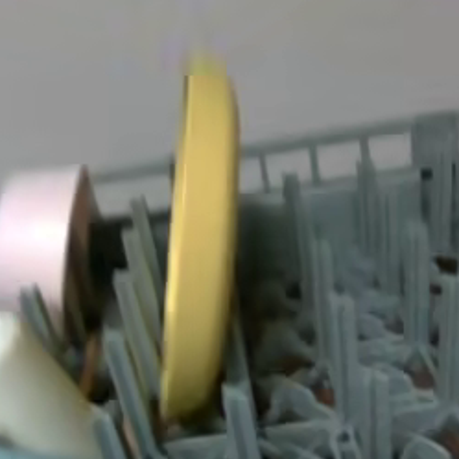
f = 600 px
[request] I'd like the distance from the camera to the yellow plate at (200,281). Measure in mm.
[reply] Somewhere near 228 mm.
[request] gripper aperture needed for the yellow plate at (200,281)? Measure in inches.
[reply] I'd say 1.0 in.
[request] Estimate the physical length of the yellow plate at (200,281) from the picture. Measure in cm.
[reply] Somewhere around 15.3 cm.
